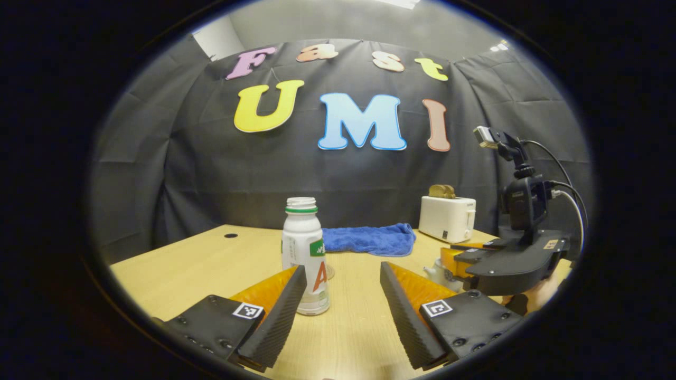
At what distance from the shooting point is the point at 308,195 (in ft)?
2.157

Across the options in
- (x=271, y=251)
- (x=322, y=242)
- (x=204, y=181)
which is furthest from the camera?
(x=204, y=181)

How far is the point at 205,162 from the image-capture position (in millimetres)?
621

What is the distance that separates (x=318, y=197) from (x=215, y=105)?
80.5 centimetres

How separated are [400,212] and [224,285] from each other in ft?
2.244

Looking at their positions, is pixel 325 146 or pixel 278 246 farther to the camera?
pixel 325 146

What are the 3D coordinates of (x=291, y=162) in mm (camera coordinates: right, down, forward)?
(-185, -138, 649)

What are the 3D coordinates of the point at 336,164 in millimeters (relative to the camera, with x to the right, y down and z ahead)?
(-5, -127, 659)

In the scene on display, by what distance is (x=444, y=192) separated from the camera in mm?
543

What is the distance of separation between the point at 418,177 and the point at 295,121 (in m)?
0.595

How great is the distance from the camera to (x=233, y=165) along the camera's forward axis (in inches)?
24.95

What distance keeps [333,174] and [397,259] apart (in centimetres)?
42.5

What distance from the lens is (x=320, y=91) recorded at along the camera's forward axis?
0.641 meters

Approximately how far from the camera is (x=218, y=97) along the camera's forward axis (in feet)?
1.988

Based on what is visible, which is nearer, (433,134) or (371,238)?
(371,238)

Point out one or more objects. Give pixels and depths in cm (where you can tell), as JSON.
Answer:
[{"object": "water bottle", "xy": [304, 256]}, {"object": "teapot", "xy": [439, 271], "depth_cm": 21.5}]

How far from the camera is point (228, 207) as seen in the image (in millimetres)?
647

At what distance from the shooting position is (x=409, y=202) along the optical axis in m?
0.686
